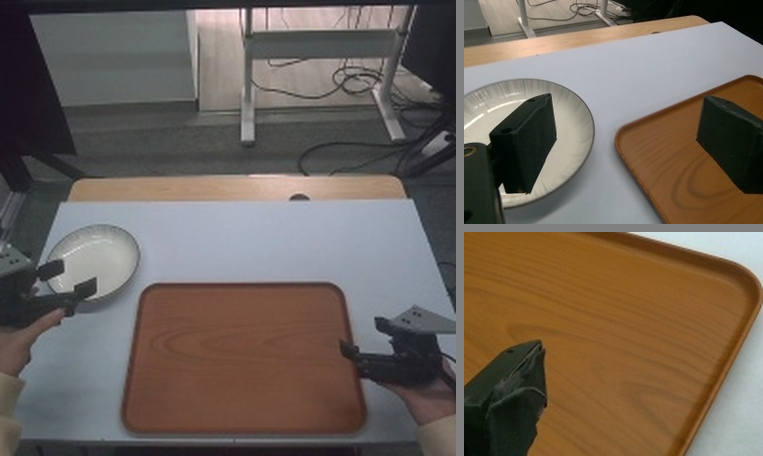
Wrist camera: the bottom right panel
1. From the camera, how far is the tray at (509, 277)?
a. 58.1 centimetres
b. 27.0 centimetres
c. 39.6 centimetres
b
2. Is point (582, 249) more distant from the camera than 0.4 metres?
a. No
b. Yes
a
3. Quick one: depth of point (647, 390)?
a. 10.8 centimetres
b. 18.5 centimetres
b
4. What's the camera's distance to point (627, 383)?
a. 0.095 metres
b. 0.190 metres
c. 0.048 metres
b
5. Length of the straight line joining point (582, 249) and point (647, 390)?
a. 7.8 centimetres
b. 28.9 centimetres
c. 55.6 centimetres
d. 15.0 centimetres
d
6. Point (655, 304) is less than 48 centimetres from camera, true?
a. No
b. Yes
b
